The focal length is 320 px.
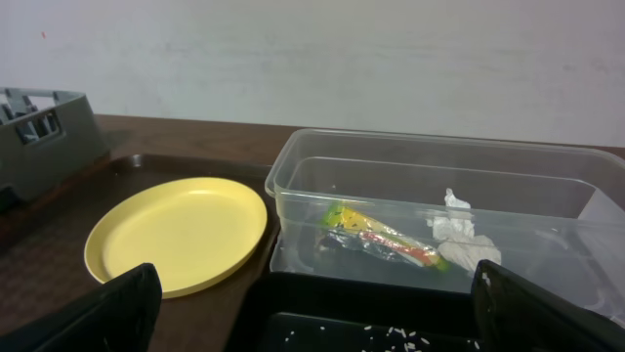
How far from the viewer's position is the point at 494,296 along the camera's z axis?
0.08 m

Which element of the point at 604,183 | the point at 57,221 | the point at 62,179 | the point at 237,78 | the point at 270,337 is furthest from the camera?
the point at 237,78

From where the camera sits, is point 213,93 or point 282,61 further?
point 213,93

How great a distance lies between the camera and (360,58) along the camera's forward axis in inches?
21.38

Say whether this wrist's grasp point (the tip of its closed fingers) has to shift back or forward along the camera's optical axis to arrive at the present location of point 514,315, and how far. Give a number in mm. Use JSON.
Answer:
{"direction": "back", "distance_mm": 22}

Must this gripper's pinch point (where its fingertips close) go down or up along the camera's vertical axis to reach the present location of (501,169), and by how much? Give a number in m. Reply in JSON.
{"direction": "up", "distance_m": 0.040}

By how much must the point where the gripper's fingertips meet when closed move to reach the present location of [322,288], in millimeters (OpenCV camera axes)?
(11, 57, 160)

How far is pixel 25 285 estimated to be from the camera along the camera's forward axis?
29.8cm

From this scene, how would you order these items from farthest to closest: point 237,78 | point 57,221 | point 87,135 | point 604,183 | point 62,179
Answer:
1. point 237,78
2. point 87,135
3. point 62,179
4. point 57,221
5. point 604,183

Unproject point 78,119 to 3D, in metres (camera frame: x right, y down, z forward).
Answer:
(-0.360, -0.085, 0.489)

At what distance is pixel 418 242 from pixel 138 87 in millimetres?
633

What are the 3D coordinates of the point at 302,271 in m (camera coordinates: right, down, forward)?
(-0.007, 0.092, 0.303)

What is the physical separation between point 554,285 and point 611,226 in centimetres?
7.3

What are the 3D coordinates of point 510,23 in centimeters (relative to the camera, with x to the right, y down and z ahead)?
(30.6, -23.0, 47.9)

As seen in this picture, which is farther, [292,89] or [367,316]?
[292,89]

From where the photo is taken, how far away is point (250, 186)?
44.0 cm

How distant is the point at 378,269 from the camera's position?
29.3cm

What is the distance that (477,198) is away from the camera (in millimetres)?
354

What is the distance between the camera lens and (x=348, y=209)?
0.851ft

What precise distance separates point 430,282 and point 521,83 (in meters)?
0.42

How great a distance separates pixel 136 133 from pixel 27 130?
0.20 meters

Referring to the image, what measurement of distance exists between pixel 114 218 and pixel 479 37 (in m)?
0.57

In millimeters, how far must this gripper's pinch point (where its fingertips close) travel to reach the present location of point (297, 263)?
220

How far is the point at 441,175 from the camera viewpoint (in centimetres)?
34.9

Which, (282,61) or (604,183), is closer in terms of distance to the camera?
(604,183)

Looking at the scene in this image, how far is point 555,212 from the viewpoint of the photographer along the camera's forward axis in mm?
344

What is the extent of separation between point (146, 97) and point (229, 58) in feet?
0.70
